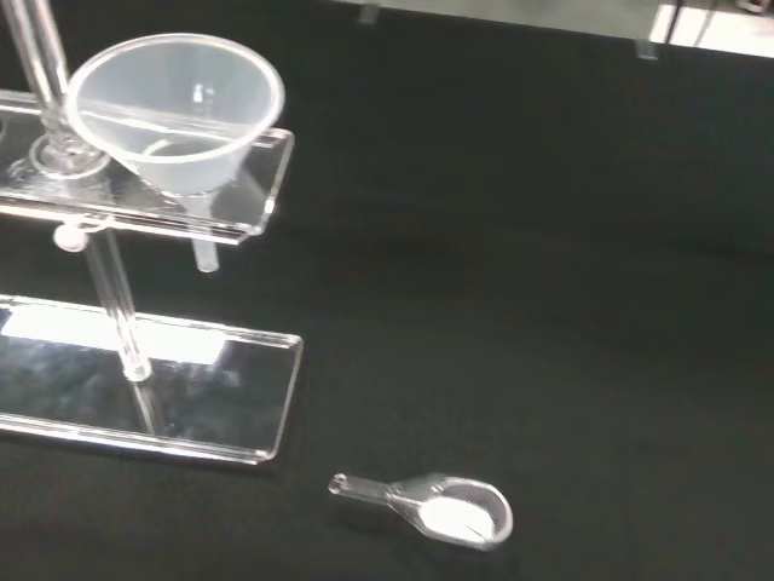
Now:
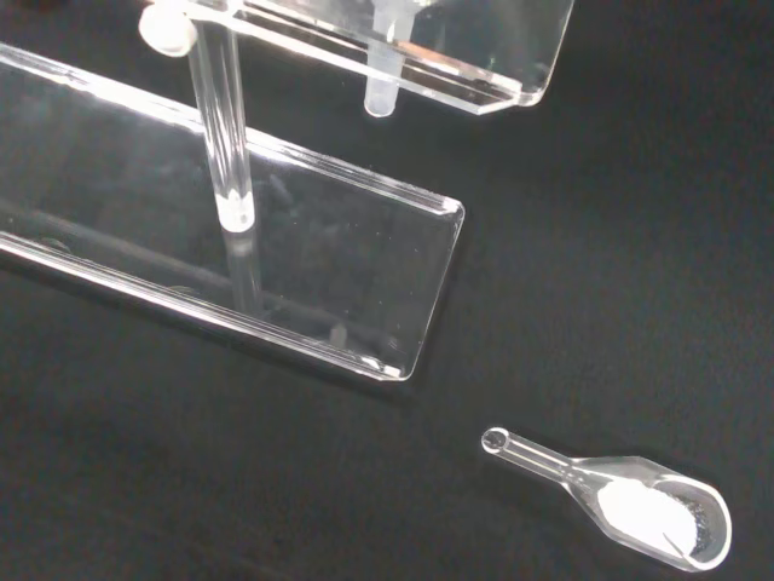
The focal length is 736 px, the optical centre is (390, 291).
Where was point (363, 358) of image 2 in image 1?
[239, 449]
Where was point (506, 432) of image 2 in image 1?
[344, 476]
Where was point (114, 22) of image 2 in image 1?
[36, 261]
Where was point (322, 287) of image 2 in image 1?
[204, 408]
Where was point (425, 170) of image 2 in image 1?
[272, 320]
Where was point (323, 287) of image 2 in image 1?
[205, 408]
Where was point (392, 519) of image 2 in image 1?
[272, 556]
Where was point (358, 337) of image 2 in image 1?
[234, 436]
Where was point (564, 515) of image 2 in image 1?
[397, 530]
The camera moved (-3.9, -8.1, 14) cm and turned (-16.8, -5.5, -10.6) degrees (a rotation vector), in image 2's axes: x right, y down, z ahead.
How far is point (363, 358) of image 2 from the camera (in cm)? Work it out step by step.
Same point in image 1: (239, 449)
Lens distortion: small
Corrected for the turn = (239, 449) rotated by (16.8, 5.5, 10.6) degrees = (307, 208)
Shift in y = 208 − 358 = -150 px
Pixels from centre = 208 − 291 = -83 px
Depth = (focal length × move down − pixels from centre × move ahead) ÷ shift = (736 × (-8.1) − (-83) × 14) ÷ (-150) = (-5961.6 − (-1162)) ÷ (-150) = -4799.6 ÷ (-150) = 32.0 cm
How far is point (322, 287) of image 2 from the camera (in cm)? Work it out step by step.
Same point in image 1: (204, 408)
Lens distortion: small
Corrected for the turn = (204, 408) rotated by (16.8, 5.5, 10.6) degrees = (279, 162)
Shift in y = 162 − 287 = -125 px
Pixels from centre = 162 − 291 = -129 px
Depth = (focal length × move down − pixels from centre × move ahead) ÷ shift = (736 × (-8.1) − (-129) × 14) ÷ (-125) = (-5961.6 − (-1806)) ÷ (-125) = -4155.6 ÷ (-125) = 33.2 cm
